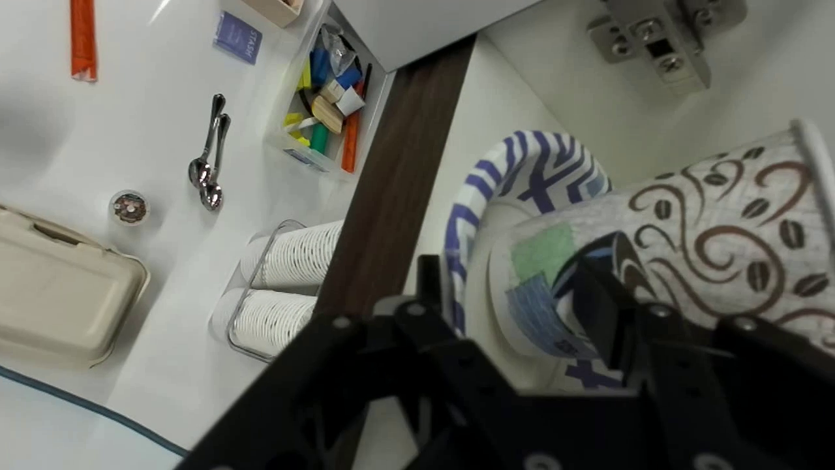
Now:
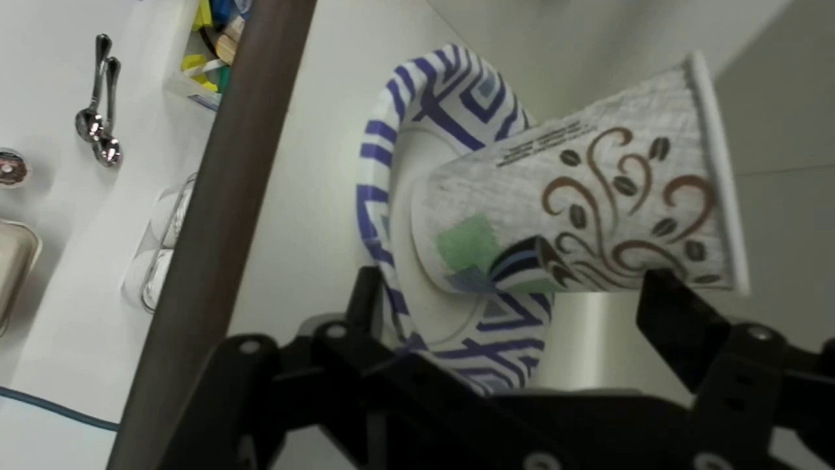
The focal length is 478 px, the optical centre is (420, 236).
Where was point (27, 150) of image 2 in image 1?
[147, 193]
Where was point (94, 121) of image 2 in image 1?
[203, 169]
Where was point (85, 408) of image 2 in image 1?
[165, 434]
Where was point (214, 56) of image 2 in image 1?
[309, 114]
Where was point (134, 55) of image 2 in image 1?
[242, 111]
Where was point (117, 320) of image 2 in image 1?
[201, 352]
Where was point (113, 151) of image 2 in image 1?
[216, 197]
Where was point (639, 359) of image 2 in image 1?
hidden
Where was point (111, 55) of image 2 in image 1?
[223, 112]
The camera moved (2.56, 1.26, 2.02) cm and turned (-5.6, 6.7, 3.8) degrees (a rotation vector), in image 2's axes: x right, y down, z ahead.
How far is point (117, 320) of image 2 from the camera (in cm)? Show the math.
In image 1: (201, 352)
Lens distortion: small
Without the rotation = (201, 352) rotated by (5.6, -6.7, -3.8) degrees = (142, 326)
Disparity in x = 142 - 117 = 25 px
Pixels from centre = 142 - 420 = -278 px
Depth = (focal length * move right - pixels from centre * move ahead) / disparity = (478 * 2.56 - (-278) * 2.02) / 25 = (1223.68 - (-561.56)) / 25 = 1785.24 / 25 = 71.4 cm
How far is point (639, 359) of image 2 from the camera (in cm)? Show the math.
In image 1: hidden, so can't triangulate
Estimated depth: about 37.1 cm
